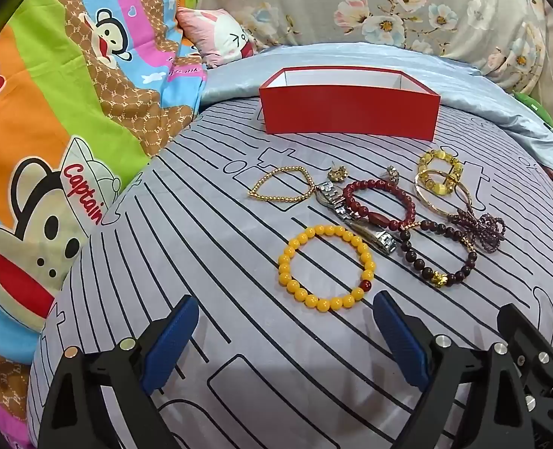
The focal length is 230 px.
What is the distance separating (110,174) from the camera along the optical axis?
24.1 centimetres

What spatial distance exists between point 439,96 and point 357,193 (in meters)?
0.180

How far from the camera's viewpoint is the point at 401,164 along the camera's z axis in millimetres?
210

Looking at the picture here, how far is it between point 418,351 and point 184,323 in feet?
0.337

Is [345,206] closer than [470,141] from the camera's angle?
Yes

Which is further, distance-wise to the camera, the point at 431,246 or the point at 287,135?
the point at 287,135

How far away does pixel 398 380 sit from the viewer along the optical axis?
0.087 meters

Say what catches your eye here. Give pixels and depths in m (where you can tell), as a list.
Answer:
- silver watch (334, 202): 0.173 m
- yellow stone bracelet (427, 163)
- open red box (349, 109): 0.242 m
- yellow bead bracelet (283, 265)
- pink pillow (223, 34): 0.703 m
- purple bead strand (488, 227)

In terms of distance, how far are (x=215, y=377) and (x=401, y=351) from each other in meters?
0.096

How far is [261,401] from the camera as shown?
0.093m

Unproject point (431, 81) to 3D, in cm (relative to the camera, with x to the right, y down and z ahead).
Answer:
(37.6, -35.7, 39.2)

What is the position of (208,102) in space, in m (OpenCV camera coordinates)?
(-0.151, -0.266, 0.442)

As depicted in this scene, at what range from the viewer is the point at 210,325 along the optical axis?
127mm

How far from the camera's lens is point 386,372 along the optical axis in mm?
92

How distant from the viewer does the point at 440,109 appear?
0.321 meters

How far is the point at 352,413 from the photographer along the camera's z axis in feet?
0.264

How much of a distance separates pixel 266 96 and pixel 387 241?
216 mm

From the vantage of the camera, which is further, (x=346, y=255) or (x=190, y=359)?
(x=346, y=255)
